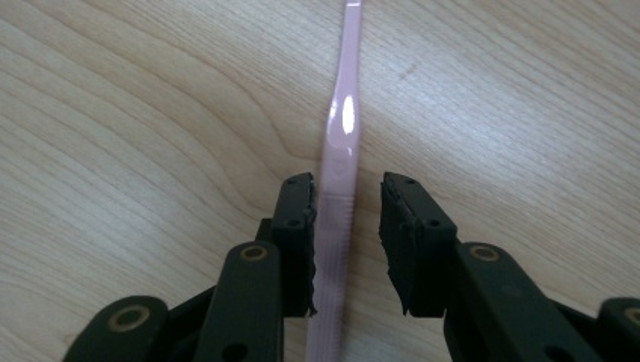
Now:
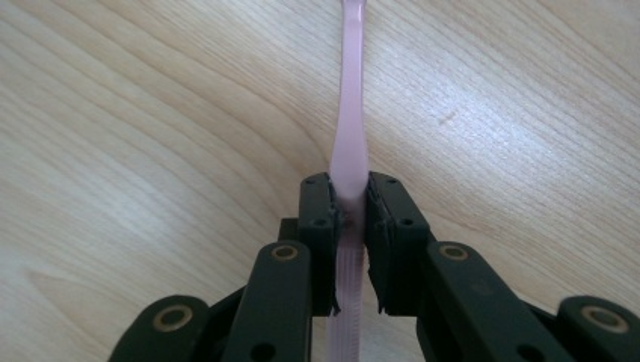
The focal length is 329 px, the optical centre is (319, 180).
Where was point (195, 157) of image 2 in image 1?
[156, 147]
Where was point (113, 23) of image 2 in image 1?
out of view
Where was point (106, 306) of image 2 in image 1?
[65, 319]
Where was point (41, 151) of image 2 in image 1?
out of view
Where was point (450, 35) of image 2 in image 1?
out of view
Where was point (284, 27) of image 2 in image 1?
out of view
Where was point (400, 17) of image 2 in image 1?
out of view
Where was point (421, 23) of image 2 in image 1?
out of view
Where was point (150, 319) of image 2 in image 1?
on the gripper
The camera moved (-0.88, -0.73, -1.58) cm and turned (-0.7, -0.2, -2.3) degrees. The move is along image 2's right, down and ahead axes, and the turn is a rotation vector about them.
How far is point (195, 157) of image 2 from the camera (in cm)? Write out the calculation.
Same point in image 1: (156, 147)
Lens distortion: small
Corrected for the turn = (156, 147) rotated by (0.7, 0.2, 2.3) degrees = (159, 137)
Disparity in x = 159 - 195 = -36 px
Pixels from centre = 159 - 319 = -160 px
Depth = (focal length × move right - pixels from centre × move ahead) / disparity = (329 × (-0.88) - (-160) × (-1.58)) / (-36) = (-289.52 - 252.8) / (-36) = -542.32 / (-36) = 15.1 cm
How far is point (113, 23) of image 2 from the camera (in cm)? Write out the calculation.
Same point in image 1: out of view, so can't triangulate
Depth ≈ 14.3 cm
